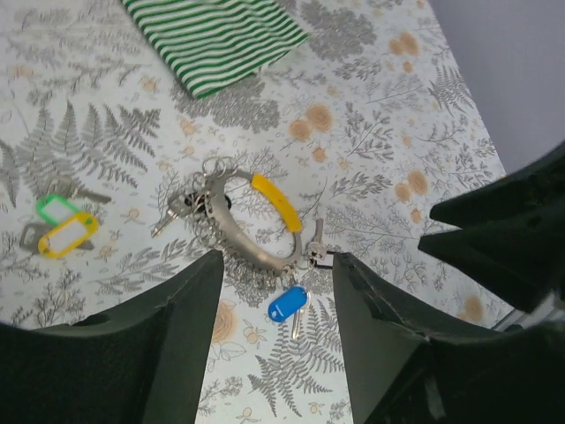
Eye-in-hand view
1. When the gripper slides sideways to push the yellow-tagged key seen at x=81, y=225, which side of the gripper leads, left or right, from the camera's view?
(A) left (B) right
A
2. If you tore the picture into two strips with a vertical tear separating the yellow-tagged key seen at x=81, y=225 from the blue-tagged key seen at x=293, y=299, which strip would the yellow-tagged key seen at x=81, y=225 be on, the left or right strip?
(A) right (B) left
B
